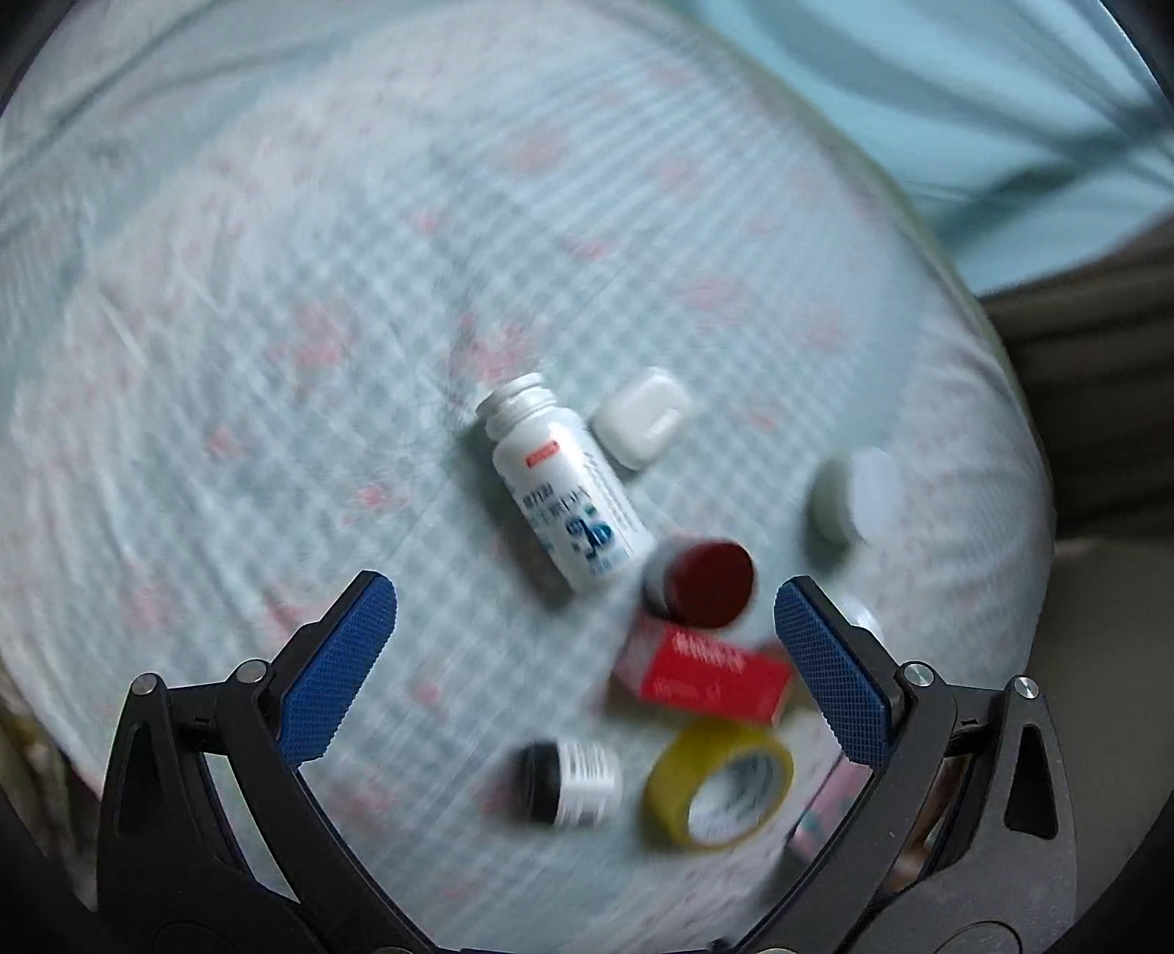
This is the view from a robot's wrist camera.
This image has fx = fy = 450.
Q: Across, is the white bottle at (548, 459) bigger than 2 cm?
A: Yes
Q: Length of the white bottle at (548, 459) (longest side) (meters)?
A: About 0.107 m
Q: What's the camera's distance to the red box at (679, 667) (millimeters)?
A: About 211 mm
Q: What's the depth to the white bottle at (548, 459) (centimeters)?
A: About 20.9 cm
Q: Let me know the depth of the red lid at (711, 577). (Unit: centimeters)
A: About 22.6 cm
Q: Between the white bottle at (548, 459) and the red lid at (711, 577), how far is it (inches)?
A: About 4.2 in
